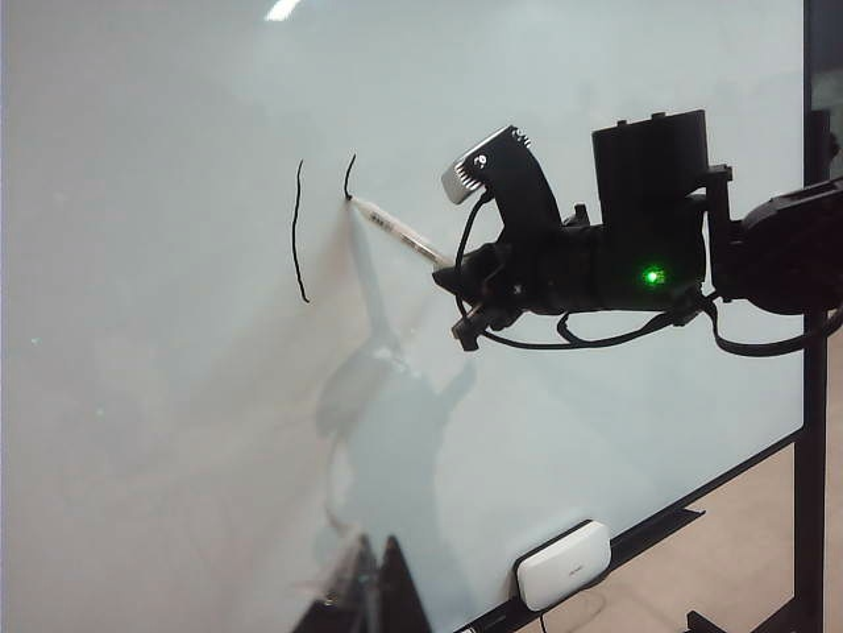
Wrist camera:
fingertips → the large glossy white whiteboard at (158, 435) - 447 mm
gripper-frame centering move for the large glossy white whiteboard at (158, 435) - 215 mm to the left; 238 mm down
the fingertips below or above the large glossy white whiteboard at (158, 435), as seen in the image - below
